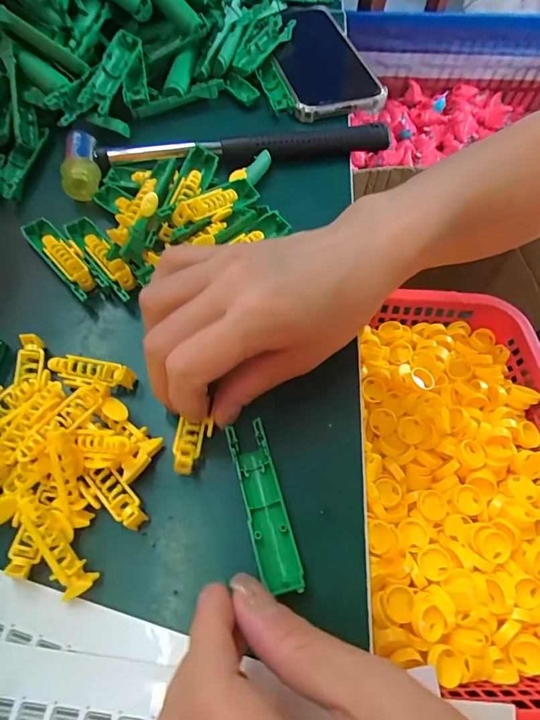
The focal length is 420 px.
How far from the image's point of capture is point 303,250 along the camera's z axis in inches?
7.72

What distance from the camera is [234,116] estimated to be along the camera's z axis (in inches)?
13.39

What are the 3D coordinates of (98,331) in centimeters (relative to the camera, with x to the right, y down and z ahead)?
(-10.2, -1.7, 24.8)

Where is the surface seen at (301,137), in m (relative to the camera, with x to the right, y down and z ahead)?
(0.023, -0.164, 0.308)

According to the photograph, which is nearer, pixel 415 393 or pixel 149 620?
pixel 149 620

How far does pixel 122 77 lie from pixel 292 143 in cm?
13.9

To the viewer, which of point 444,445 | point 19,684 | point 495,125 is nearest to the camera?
point 19,684

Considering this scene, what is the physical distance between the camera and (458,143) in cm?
102.4

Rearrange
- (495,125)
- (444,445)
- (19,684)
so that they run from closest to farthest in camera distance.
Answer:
1. (19,684)
2. (444,445)
3. (495,125)

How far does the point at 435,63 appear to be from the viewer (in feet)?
3.63

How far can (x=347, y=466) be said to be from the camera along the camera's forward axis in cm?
22.0

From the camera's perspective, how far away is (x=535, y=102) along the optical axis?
1181mm

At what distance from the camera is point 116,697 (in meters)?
0.17

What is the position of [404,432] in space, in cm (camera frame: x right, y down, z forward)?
(9.8, 5.3, 30.7)

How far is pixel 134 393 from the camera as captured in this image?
0.23 metres

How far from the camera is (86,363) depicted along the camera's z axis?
23.1 cm

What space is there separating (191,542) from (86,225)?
210mm

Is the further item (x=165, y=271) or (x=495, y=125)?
(x=495, y=125)

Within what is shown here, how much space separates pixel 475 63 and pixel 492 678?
1350 millimetres

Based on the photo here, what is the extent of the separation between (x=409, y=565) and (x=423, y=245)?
0.621 ft

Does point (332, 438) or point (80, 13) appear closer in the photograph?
point (332, 438)

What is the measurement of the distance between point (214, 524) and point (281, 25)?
1.382 ft

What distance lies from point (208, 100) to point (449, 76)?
3.656 feet
